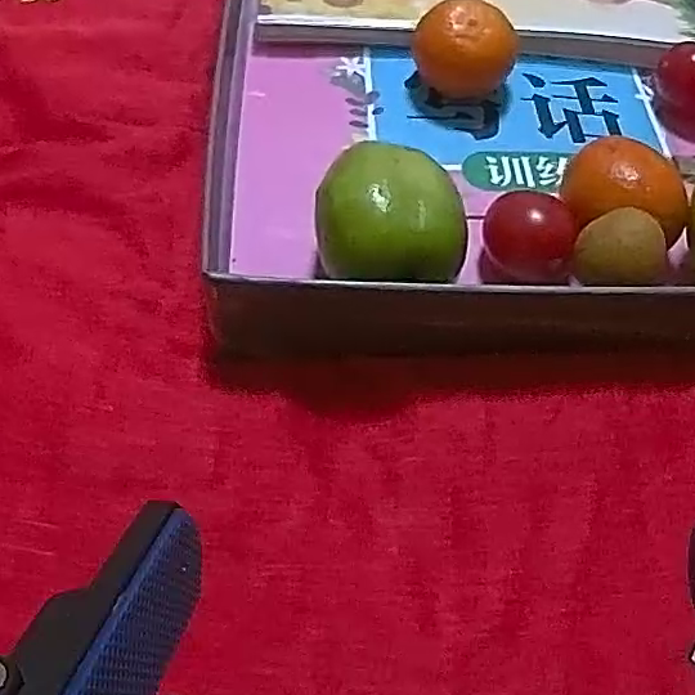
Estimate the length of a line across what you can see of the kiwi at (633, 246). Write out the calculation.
Physical size ~ 2.6 cm
Edges: (575, 246), (667, 246)
Apparent size = 667 - 575 = 92 px
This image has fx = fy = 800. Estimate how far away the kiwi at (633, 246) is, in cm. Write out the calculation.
Distance from the camera = focal length * physical size / apparent size = 800 * 2.6 / 92 = 22.6 cm
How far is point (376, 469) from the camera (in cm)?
21.1
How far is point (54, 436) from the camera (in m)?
0.196
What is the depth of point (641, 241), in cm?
21.9
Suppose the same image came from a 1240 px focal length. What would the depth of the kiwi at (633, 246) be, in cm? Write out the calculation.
Distance from the camera = focal length * physical size / apparent size = 1240 * 2.6 / 92 = 35.0 cm
